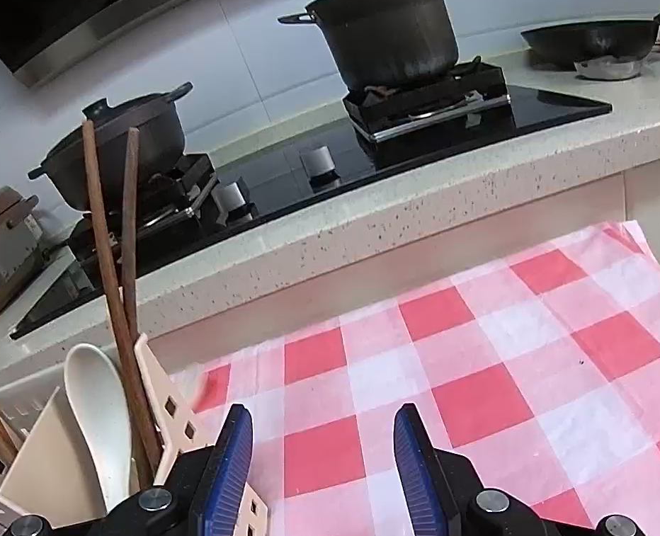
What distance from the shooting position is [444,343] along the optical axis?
33.0 cm

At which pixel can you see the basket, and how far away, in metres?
[35,474], 0.156 metres

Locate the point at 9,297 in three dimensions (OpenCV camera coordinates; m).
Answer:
(-0.608, 0.039, 0.670)

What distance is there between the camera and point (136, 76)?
81.2 cm

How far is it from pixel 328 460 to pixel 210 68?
82.0cm

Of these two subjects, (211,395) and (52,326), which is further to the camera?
(52,326)

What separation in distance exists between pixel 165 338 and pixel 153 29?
28.24 inches

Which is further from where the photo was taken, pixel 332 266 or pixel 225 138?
pixel 225 138

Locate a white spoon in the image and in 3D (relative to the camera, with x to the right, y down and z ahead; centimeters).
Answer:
(103, 411), at (-11.1, 6.7, 18.4)

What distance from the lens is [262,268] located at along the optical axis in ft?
1.220

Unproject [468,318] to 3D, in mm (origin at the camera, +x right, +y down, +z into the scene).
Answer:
(114, 40, 345)

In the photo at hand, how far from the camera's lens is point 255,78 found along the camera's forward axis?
0.847 m

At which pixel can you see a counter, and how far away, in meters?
[460, 163], 0.393 meters

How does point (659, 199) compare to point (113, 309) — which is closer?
point (113, 309)

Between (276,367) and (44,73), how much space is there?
81.5 centimetres

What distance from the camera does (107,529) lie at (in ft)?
0.208

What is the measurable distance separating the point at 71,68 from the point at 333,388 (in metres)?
0.909

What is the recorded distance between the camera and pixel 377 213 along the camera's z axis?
1.179ft

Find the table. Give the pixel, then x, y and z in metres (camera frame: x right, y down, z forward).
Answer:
(602, 382), at (0.178, 0.070, 0.237)

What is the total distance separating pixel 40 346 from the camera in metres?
0.400

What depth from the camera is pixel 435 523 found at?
0.238ft
